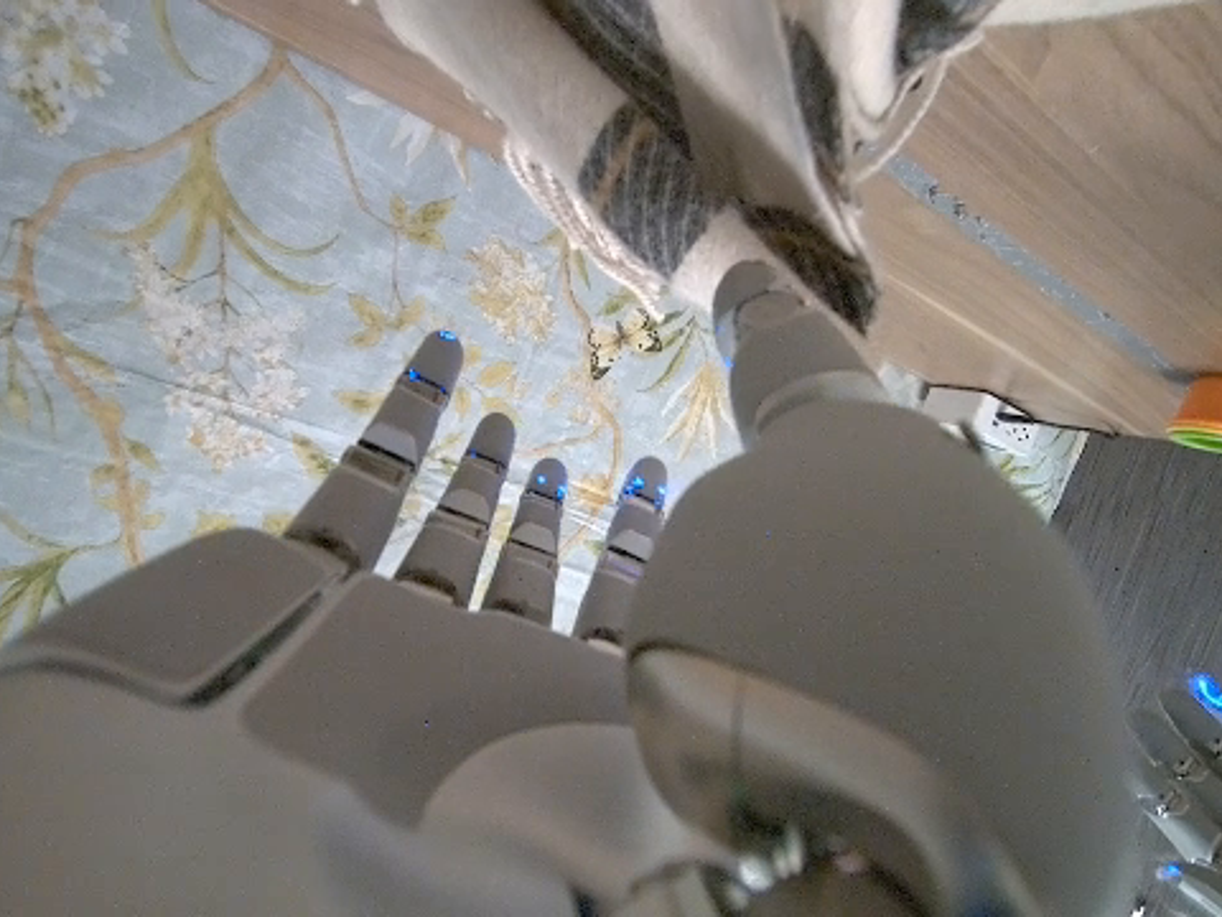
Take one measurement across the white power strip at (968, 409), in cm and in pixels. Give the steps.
Actual size: about 16.3 cm
Opposite edges: (928, 390), (1038, 442)
Size in the image = sqrt((1038 - 928)^2 + (442 - 390)^2) = 122 px
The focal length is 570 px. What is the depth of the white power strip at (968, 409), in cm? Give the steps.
Depth = focal length * actual size / size in the image = 570 * 16.3 / 122 = 76.2 cm
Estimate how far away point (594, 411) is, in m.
0.567
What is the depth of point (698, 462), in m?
0.629
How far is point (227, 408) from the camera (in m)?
0.444
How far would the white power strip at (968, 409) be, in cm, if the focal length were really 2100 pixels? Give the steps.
Depth = focal length * actual size / size in the image = 2100 * 16.3 / 122 = 280.6 cm
